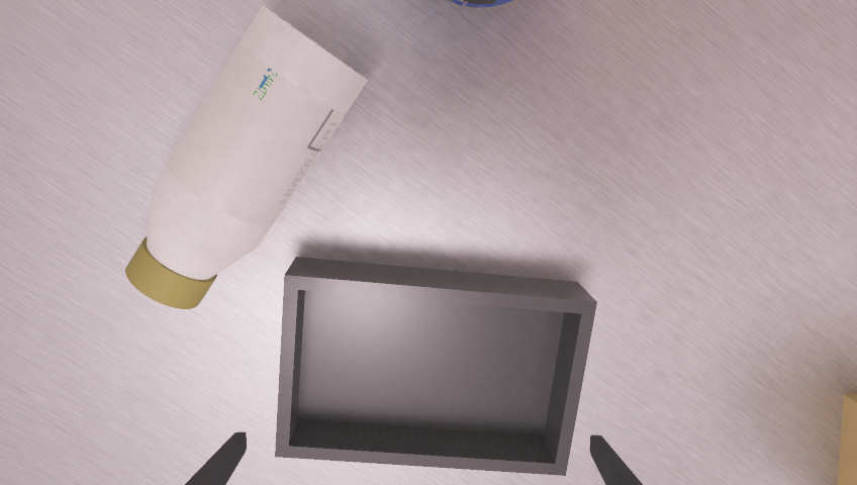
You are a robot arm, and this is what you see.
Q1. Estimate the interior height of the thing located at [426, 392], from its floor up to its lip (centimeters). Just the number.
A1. 2

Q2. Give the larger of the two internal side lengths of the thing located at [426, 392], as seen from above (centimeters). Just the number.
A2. 11

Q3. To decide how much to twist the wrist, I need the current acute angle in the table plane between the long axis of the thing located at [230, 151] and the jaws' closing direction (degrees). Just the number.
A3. 55

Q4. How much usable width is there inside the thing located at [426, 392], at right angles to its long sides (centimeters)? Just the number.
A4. 7

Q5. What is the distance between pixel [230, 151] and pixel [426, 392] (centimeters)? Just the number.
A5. 13

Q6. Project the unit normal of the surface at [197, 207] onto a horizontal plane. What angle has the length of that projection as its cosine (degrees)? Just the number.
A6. 87

